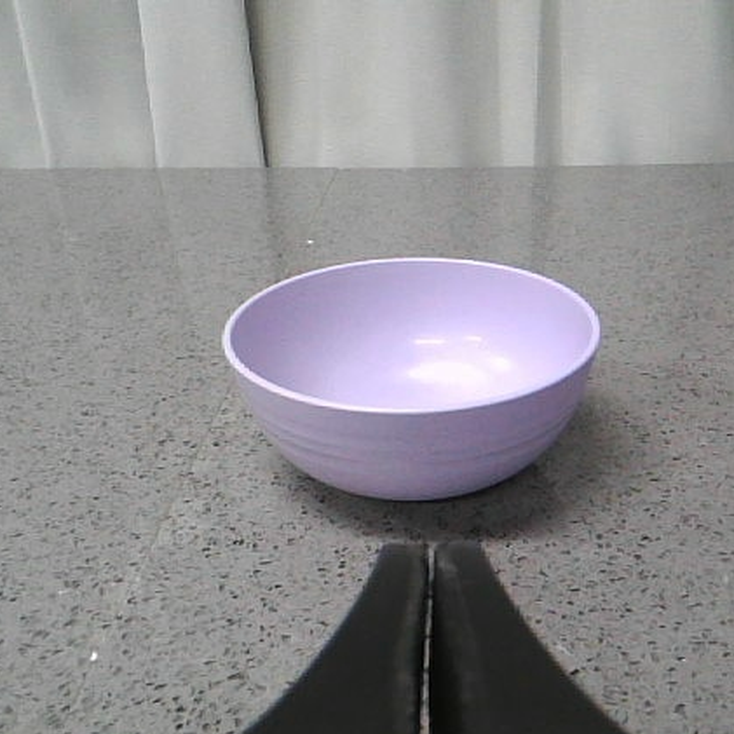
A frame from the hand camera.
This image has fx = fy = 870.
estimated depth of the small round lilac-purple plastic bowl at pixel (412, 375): 366 mm.
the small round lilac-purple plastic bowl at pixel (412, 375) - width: 114 mm.
